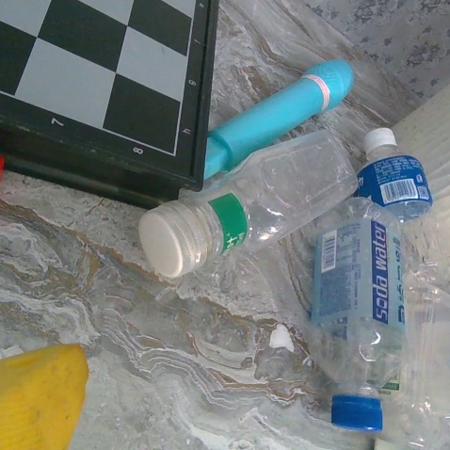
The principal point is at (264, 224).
Operator: The green label's position minus the fingertip position, in camera axes x right, y down, z forward, units of cm: what is it?
Robot: (-2.1, -3.7, 11.6)
Operator: Assuming the axes x right, y down, z forward, what is the location of the blue-labelled bottle in cm relative to the camera?
Robot: (11.5, -4.2, 33.0)
